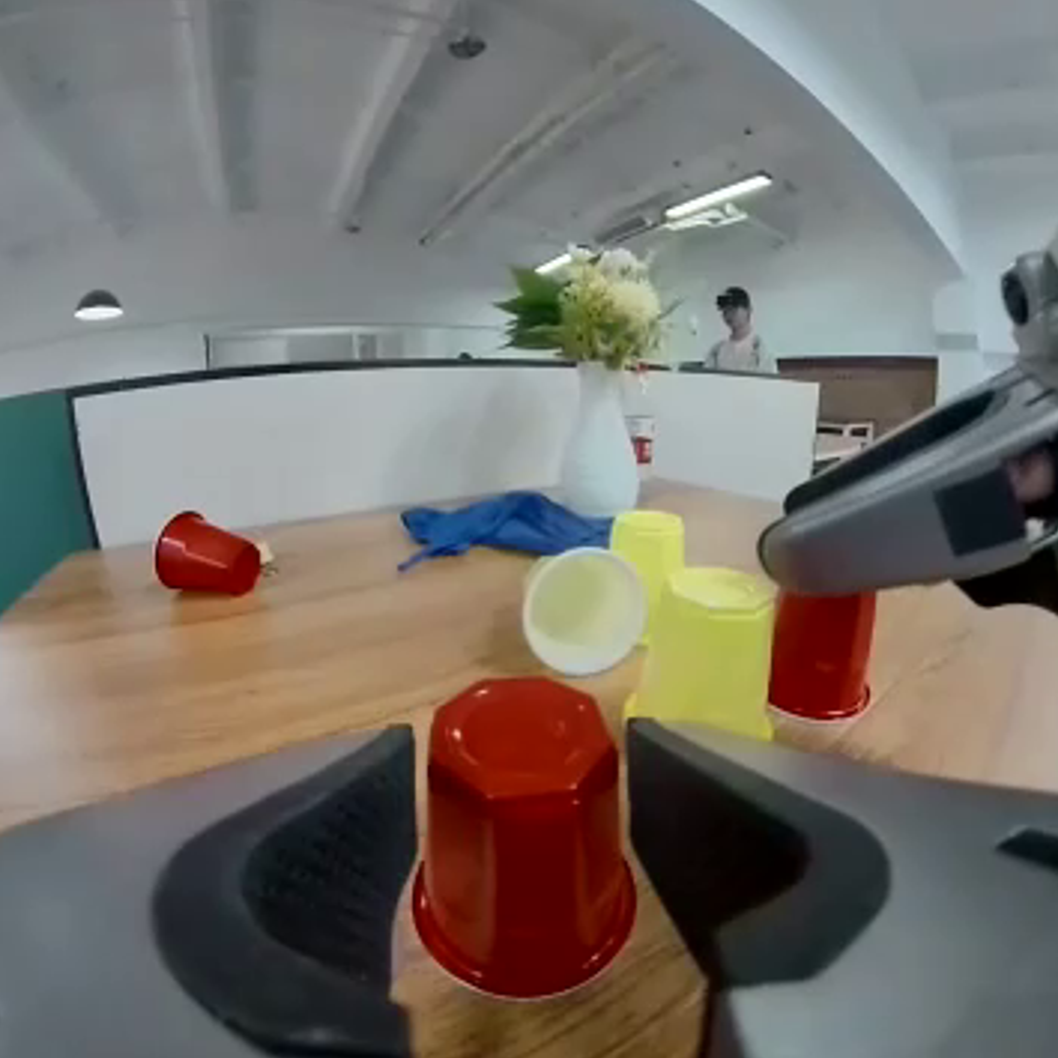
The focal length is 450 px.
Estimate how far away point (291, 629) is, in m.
0.307
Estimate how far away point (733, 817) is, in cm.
5.5
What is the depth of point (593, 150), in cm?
336.5
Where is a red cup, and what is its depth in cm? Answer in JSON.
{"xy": [521, 895], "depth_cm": 8.7}
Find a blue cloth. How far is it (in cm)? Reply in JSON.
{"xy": [521, 521], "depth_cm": 51.2}
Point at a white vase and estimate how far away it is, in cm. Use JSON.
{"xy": [599, 464], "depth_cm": 53.2}
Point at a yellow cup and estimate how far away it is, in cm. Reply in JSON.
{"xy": [706, 670], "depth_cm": 17.2}
